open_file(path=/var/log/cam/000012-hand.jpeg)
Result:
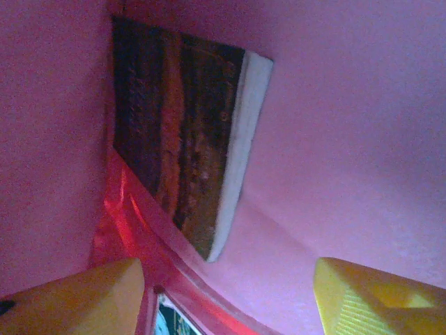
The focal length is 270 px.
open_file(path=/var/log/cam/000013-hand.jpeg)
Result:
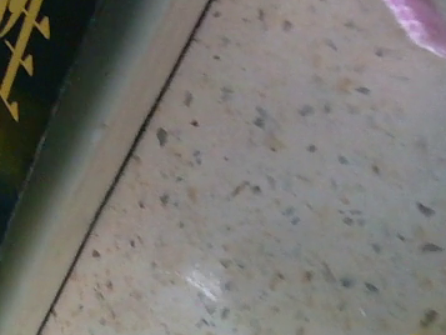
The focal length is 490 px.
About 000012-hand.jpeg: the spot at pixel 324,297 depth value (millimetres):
85
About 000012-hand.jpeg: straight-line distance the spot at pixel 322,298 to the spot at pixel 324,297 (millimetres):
3
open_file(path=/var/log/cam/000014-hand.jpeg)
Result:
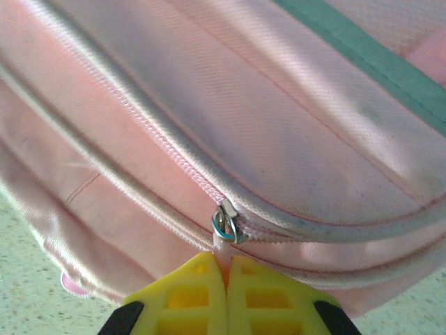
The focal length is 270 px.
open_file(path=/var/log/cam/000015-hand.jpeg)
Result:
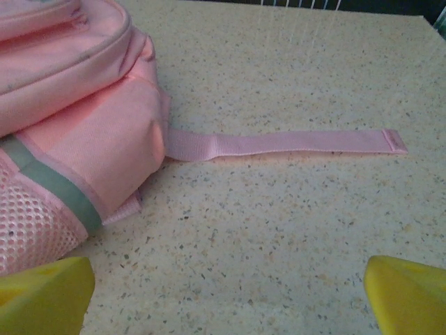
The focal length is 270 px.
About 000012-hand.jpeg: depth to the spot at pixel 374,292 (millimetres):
69
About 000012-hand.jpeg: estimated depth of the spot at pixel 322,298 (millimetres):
87
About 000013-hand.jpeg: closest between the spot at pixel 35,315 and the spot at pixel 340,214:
spot at pixel 340,214
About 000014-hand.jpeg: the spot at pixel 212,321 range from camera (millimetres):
56
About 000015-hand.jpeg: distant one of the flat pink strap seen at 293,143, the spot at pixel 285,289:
flat pink strap seen at 293,143
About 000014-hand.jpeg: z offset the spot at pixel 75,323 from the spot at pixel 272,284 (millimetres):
145
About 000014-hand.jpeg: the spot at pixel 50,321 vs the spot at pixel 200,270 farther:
spot at pixel 50,321
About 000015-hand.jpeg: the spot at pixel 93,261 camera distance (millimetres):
160
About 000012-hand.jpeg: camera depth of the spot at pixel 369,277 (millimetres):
73
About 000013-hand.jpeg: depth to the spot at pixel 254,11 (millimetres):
111
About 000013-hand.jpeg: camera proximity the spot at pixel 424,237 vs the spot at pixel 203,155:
spot at pixel 424,237
